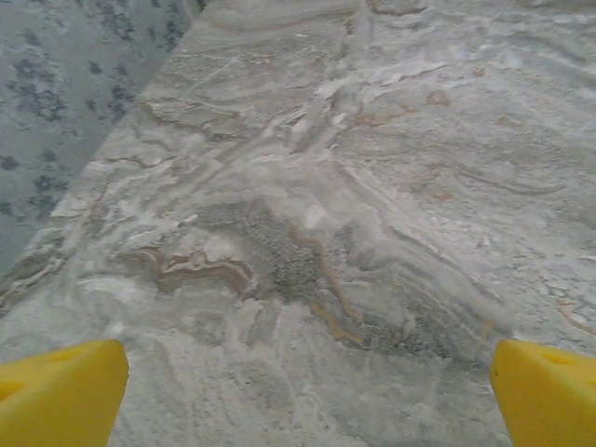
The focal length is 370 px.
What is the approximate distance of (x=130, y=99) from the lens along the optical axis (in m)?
0.363

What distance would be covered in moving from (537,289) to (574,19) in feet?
0.656

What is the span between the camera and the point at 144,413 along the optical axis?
0.155 metres

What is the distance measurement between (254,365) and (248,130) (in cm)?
15.3

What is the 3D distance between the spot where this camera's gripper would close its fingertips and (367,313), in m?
0.071

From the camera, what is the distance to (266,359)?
157 millimetres

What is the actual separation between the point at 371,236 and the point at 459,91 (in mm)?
116

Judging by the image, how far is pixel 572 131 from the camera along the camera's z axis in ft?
0.617

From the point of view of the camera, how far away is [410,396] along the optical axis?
5.41 inches

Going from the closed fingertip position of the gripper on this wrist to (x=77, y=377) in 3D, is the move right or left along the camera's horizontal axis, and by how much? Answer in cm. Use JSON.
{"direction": "left", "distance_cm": 4.8}

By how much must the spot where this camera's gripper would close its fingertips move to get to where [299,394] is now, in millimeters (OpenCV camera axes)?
(-3, 33, 53)

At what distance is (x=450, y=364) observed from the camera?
14.0 centimetres

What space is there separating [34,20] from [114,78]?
0.247ft

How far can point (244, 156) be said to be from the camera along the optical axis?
0.761 feet

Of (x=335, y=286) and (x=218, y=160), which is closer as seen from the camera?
(x=335, y=286)

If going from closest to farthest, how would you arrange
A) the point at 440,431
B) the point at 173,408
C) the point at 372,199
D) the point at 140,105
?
1. the point at 440,431
2. the point at 173,408
3. the point at 372,199
4. the point at 140,105

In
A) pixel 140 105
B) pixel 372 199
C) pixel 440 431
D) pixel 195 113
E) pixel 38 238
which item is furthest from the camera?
pixel 140 105

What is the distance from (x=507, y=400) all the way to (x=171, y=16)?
46.3cm

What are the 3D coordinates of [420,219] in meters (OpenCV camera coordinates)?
(0.058, -0.002, 0.179)

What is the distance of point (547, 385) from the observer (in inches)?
2.86

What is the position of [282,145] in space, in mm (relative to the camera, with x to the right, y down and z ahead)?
(-12, -49, 230)

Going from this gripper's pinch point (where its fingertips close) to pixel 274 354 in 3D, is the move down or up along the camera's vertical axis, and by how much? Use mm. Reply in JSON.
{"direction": "down", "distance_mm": 21}

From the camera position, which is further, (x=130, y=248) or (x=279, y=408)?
(x=130, y=248)

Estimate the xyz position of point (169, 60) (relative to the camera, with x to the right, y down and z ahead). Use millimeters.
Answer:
(-120, -147, 325)

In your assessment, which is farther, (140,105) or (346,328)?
(140,105)

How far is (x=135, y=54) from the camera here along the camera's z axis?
361 millimetres

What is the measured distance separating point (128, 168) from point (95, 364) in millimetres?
198
